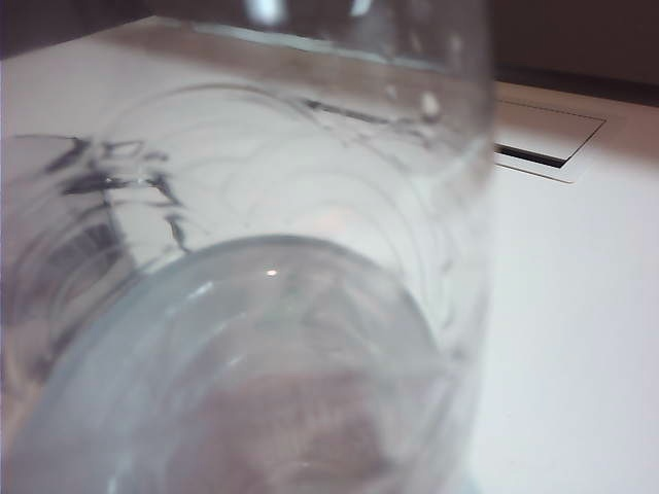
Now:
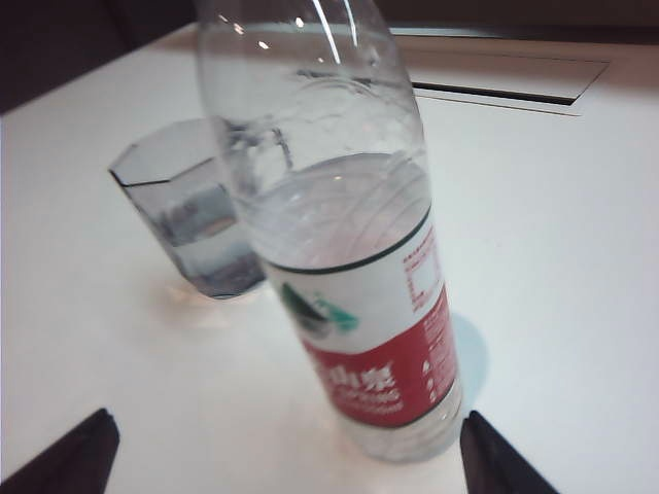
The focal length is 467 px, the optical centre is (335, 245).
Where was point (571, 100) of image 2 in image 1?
[562, 161]
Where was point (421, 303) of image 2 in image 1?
out of view
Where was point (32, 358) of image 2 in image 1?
out of view
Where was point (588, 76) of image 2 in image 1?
[580, 134]
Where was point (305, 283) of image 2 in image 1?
moved
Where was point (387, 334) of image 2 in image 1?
out of view
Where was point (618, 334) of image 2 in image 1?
out of view
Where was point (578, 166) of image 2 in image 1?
[572, 252]
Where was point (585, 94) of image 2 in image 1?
[577, 155]
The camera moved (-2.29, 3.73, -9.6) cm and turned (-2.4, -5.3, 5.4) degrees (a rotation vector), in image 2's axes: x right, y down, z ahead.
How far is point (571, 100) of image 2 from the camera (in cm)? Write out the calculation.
Match in image 1: (562, 161)
Lens distortion: small
With the camera's turn undone = (562, 161) rotated by (2.4, 5.3, -5.4) degrees = (610, 111)
Parallax in x = 610 - 571 = 39 px
Pixels from centre = 610 - 335 = 275 px
Depth = (focal length · move right - pixels from centre · move ahead) / parallax = (467 · (-2.29) - 275 · (-9.6)) / 39 = (-1069.43 - (-2640)) / 39 = 1570.57 / 39 = 40.3 cm
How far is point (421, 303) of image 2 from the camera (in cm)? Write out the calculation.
Match in image 1: out of view, so can't triangulate
Depth by eye ≈ 15.2 cm
